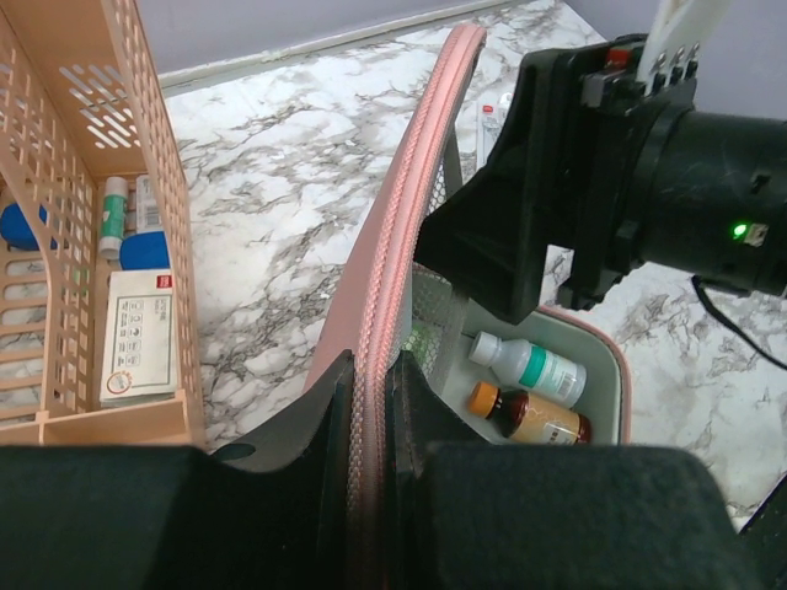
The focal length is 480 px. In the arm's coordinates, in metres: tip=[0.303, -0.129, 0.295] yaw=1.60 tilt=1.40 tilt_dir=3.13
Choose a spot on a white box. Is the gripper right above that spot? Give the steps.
White box: pixel (140, 355)
Going straight down, the gripper lands at: (374, 361)
Error right in the picture ≈ -0.146 m
Error up in the picture ≈ 0.091 m
Picture right, in the arm's axes = (cos(yaw), sin(yaw)) = (cos(1.60), sin(1.60)) = (-0.029, 1.000)
Picture up, in the arm's axes = (-sin(yaw), cos(yaw)) = (-1.000, -0.029)
Move = error right · picture right + error up · picture up = -0.146 · (-0.029, 1.000) + 0.091 · (-1.000, -0.029) = (-0.087, -0.149) m
Goal = tip + move = (0.303, -0.129) + (-0.087, -0.149) = (0.216, -0.278) m
Distance to move = √((-0.087)² + (-0.149)²) = 0.173 m
Lined up (within 0.02 m)? 0.173 ≥ 0.02, so no
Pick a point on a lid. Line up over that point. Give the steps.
Lid: pixel (482, 400)
Going straight down, the gripper lands at: (374, 361)
Error right in the picture ≈ 0.128 m
Error up in the picture ≈ 0.072 m (as if seen from straight overhead; perspective puts the point's pixel below the landing spot)
Picture right, in the arm's axes = (cos(yaw), sin(yaw)) = (cos(1.60), sin(1.60)) = (-0.029, 1.000)
Picture up, in the arm's axes = (-sin(yaw), cos(yaw)) = (-1.000, -0.029)
Move = error right · picture right + error up · picture up = 0.128 · (-0.029, 1.000) + 0.072 · (-1.000, -0.029) = (-0.076, 0.126) m
Goal = tip + move = (0.303, -0.129) + (-0.076, 0.126) = (0.227, -0.003) m
Distance to move = √((-0.076)² + 0.126²) = 0.147 m
Lined up before moving (within 0.02 m)? 0.147 ≥ 0.02, so no
